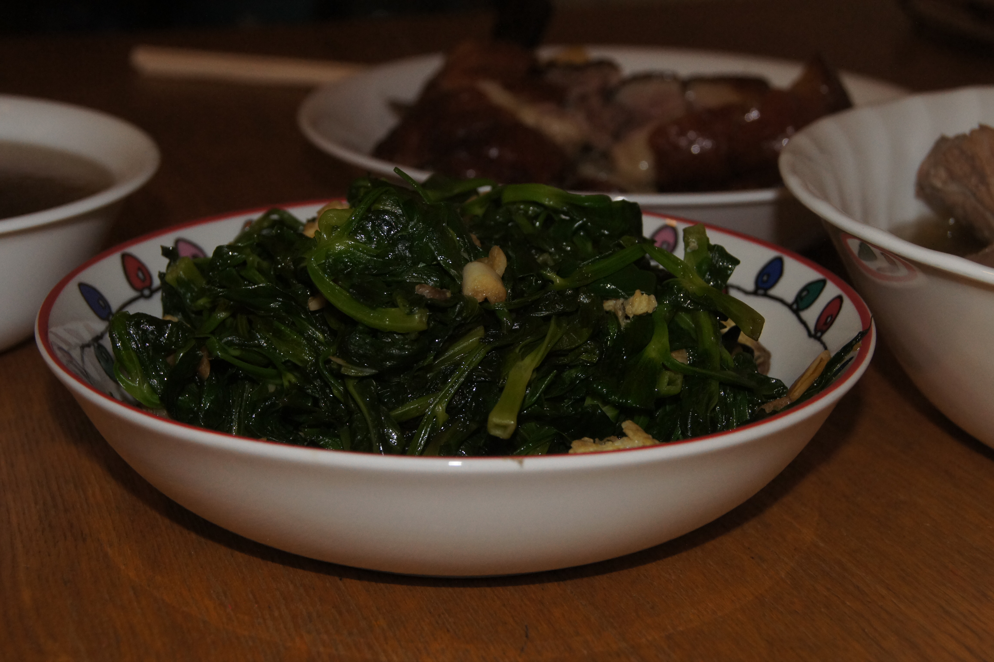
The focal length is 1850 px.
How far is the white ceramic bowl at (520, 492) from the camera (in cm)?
44.4
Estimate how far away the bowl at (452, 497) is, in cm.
44.4
